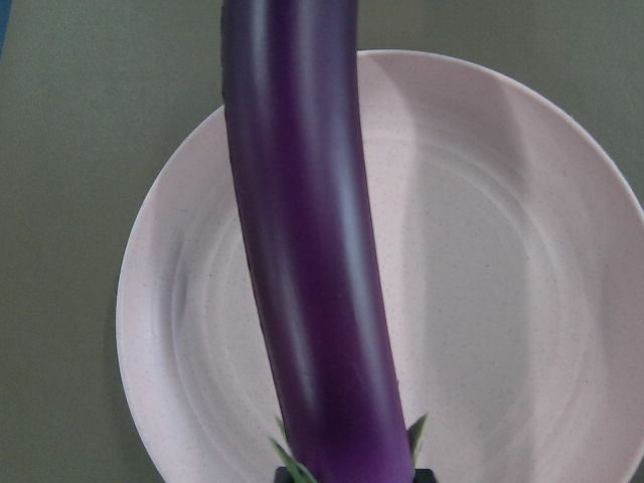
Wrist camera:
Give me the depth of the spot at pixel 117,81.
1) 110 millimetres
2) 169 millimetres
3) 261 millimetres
3
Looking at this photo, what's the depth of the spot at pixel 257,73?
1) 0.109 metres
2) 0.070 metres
1
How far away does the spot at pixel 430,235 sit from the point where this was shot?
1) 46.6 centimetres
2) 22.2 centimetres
2
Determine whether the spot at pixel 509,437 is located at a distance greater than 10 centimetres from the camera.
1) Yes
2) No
1
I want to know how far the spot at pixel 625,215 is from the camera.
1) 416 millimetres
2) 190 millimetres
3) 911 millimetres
2
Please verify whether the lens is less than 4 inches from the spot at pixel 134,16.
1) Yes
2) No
2
